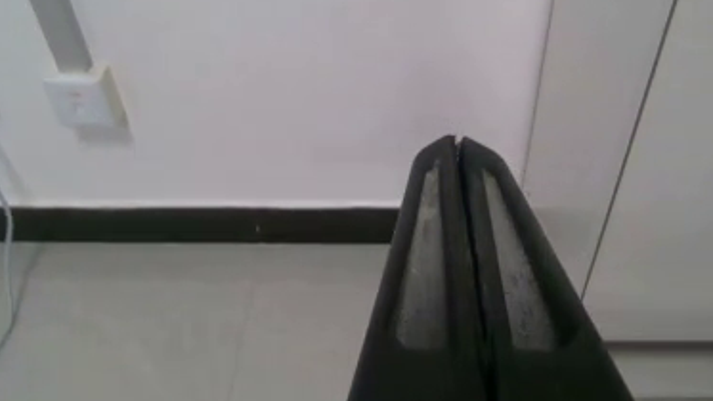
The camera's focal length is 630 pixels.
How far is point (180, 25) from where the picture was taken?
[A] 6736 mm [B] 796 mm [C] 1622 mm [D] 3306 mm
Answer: [B]
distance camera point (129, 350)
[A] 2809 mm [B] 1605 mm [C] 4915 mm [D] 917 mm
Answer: [D]
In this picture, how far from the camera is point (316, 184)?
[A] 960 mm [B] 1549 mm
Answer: [A]
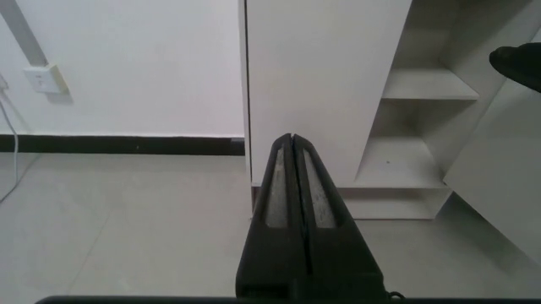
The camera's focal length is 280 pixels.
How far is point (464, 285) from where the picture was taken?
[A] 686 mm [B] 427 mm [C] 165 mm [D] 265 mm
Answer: [A]
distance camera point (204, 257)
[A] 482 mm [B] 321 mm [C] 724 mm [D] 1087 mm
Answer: [C]
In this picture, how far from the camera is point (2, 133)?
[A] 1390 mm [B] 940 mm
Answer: [B]
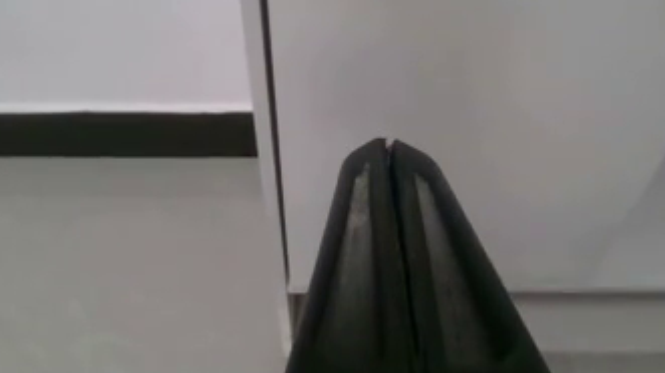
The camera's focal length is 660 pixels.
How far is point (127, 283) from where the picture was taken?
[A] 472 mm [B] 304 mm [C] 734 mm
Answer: [C]
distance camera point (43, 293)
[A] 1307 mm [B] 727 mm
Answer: [B]
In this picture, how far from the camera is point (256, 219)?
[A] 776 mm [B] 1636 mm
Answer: [A]
